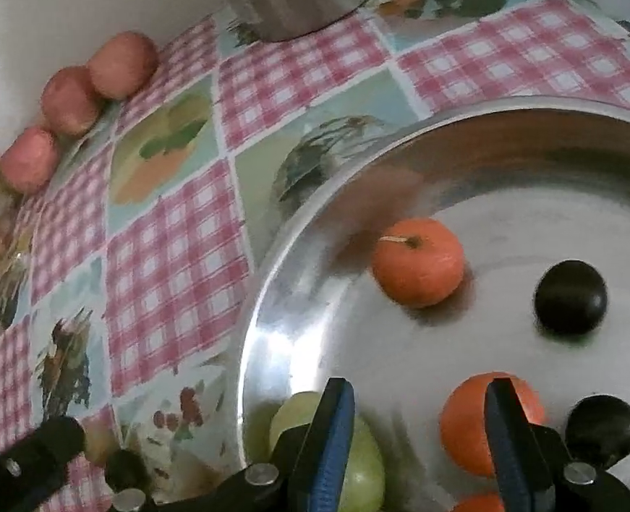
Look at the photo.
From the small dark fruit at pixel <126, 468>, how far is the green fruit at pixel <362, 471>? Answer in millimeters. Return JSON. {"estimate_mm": 145}
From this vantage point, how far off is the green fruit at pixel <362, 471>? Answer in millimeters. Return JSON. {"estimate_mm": 139}
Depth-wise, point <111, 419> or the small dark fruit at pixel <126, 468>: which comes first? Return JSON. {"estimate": "small dark fruit at pixel <126, 468>"}
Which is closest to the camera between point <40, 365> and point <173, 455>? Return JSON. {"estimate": "point <173, 455>"}
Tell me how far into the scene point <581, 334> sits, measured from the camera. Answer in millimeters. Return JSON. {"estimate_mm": 134}
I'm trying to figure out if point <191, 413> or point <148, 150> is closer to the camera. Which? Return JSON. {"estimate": "point <191, 413>"}
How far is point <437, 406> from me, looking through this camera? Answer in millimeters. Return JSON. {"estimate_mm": 162}
